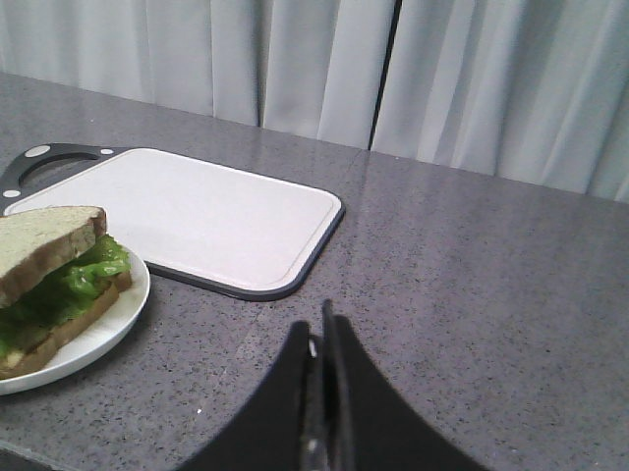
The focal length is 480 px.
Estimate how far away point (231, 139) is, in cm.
75.6
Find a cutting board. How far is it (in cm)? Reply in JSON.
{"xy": [230, 231], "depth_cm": 49.9}
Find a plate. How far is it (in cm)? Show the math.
Position in the image: (114, 324)
Endpoints: (34, 387), (147, 270)
Size in pixels = √((147 − 34)² + (387 − 270)²) = 163 px
Actual size ≈ 12.1 cm
Depth = focal length × actual size / size in pixels = 480 × 12.1 / 163 = 35.6 cm
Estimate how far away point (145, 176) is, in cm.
58.5
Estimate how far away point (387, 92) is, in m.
0.74
